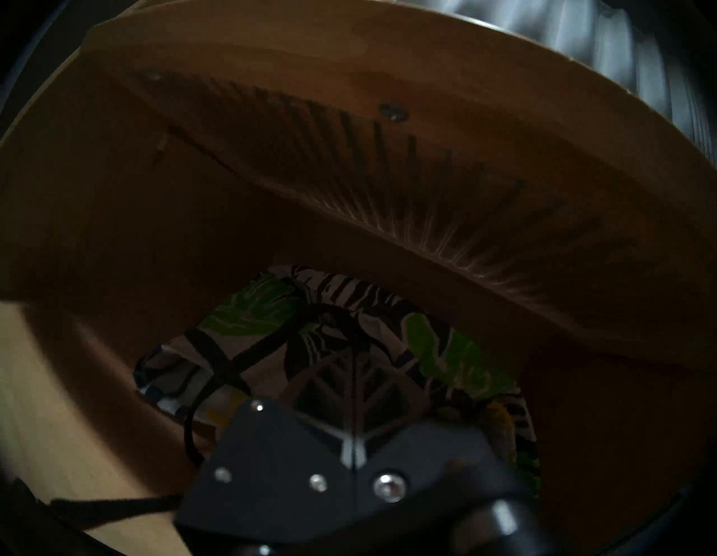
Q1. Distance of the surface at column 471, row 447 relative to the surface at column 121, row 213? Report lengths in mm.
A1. 235 millimeters

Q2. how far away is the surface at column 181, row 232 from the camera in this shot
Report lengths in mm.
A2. 221 millimeters

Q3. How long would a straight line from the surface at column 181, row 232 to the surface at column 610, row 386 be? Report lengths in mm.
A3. 365 millimeters

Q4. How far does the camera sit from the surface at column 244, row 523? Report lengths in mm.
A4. 47 millimeters

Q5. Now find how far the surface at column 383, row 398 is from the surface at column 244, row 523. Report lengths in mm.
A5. 49 millimeters

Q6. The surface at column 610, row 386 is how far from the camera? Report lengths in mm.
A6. 167 millimeters

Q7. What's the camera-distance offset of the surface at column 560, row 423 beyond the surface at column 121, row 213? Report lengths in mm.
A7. 28 millimeters

